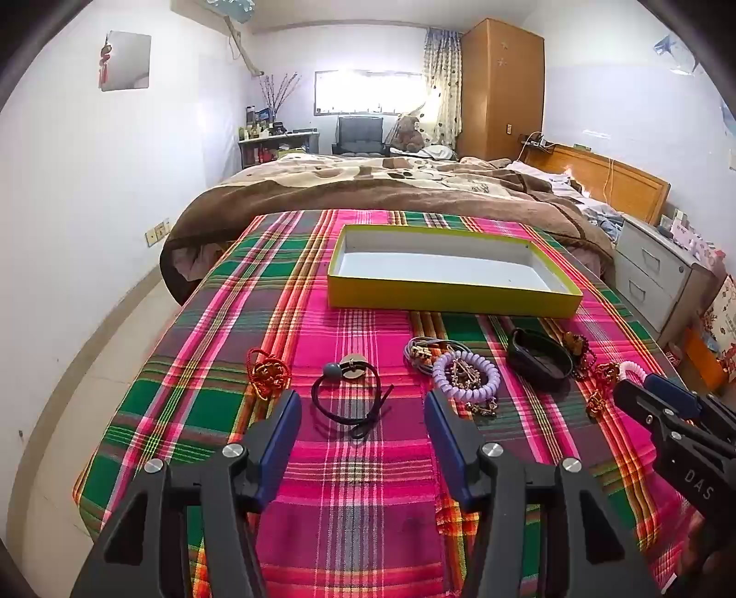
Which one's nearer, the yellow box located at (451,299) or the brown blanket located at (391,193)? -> The yellow box is the nearer one.
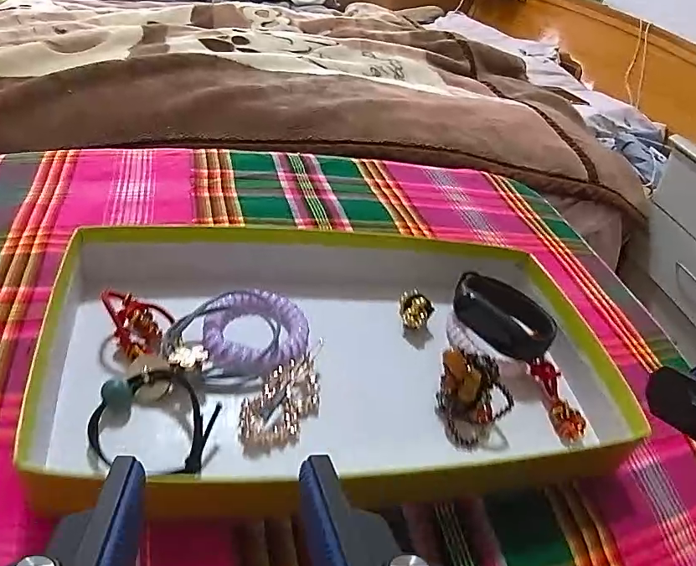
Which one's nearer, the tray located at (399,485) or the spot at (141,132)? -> The tray located at (399,485) is the nearer one.
